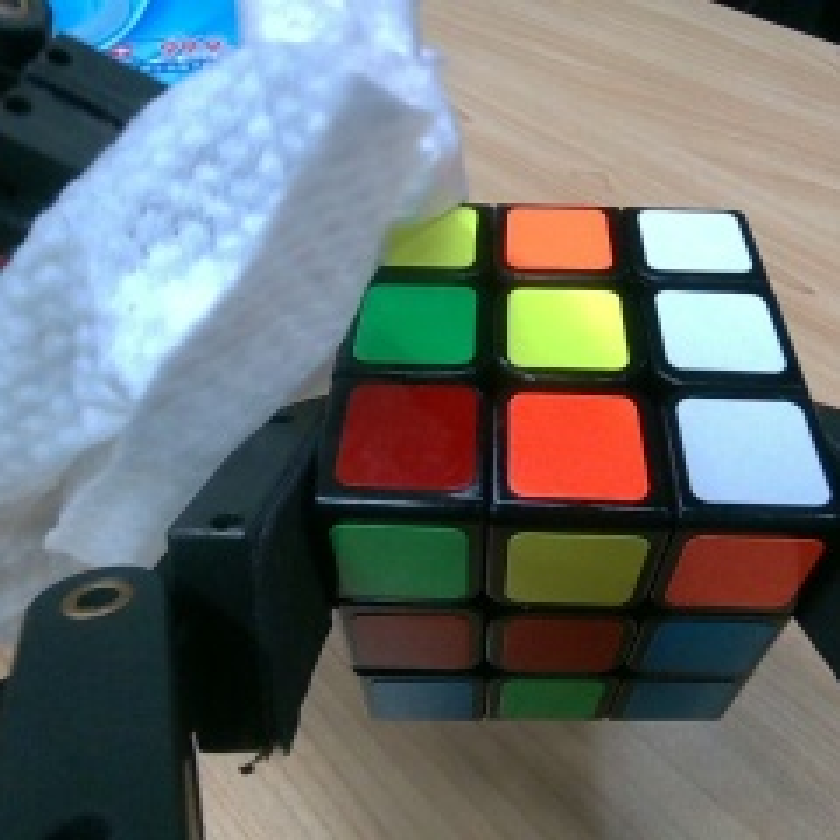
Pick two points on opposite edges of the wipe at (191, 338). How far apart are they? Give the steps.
True size ≈ 3.3 cm
Opposite edges: (46, 207), (272, 412)
Apparent size = √((272 - 46)² + (412 - 207)²) = 305 px
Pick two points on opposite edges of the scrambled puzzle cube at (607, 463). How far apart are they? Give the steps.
True size ≈ 5.0 cm
Opposite edges: (320, 463), (824, 463)
Apparent size = 824 - 320 = 504 px
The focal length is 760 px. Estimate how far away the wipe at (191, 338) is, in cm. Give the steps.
Distance = focal length × true size / apparent size = 760 × 3.3 / 305 = 8.2 cm
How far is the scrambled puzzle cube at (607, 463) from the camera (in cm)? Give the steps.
Distance = focal length × true size / apparent size = 760 × 5.0 / 504 = 7.5 cm
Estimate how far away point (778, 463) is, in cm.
7.5
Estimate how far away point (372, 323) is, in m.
0.085
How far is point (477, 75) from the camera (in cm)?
38.6
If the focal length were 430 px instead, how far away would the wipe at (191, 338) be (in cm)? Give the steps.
Distance = focal length × true size / apparent size = 430 × 3.3 / 305 = 4.7 cm
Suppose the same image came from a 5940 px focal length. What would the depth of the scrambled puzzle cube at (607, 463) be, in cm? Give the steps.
Distance = focal length × true size / apparent size = 5940 × 5.0 / 504 = 58.9 cm
